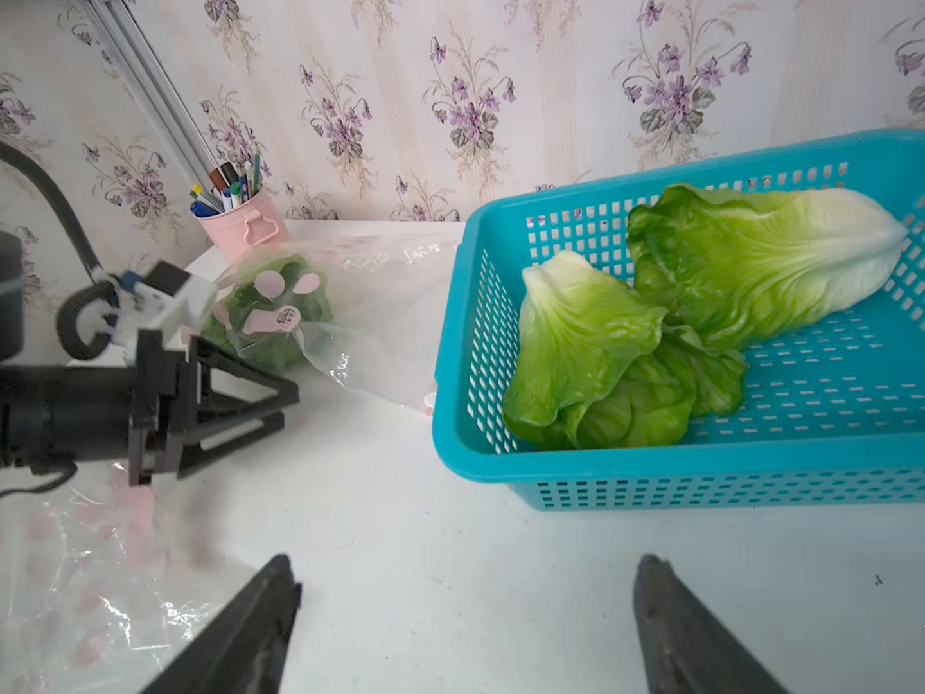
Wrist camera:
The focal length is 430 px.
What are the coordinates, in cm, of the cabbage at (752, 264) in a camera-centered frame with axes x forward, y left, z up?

(29.9, -20.2, 4.4)

